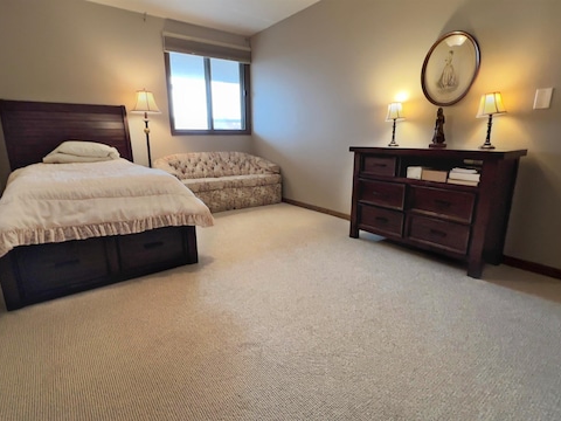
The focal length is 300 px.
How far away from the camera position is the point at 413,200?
253 cm

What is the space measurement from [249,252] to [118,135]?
2.66 metres

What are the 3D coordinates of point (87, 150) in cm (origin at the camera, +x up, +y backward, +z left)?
(67, -334, 215)

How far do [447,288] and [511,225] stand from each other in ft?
2.88

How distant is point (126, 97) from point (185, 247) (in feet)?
9.03

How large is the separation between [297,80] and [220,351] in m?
3.67

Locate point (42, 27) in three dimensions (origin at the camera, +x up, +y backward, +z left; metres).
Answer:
(2.06, -3.39, 2.68)

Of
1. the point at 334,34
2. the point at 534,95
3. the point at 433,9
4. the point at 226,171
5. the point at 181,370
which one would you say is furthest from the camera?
the point at 226,171

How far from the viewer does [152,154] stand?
14.1ft

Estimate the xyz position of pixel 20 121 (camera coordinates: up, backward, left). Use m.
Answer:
(1.02, -3.41, 2.95)

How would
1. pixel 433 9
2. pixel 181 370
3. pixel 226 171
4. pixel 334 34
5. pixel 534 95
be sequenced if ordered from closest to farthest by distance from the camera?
pixel 181 370 < pixel 534 95 < pixel 433 9 < pixel 334 34 < pixel 226 171

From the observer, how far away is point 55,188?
190cm

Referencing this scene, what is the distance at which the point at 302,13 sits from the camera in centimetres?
384

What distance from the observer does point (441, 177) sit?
2330 mm

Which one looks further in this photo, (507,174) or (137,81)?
(137,81)

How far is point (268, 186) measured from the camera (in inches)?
177

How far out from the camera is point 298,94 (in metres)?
4.13

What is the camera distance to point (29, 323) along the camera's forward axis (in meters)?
1.63

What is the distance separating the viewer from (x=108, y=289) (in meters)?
2.01

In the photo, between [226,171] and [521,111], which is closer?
[521,111]

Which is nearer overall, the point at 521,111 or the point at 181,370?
the point at 181,370

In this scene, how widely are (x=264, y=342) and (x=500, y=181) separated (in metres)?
1.91

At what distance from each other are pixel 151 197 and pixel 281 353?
4.66 feet
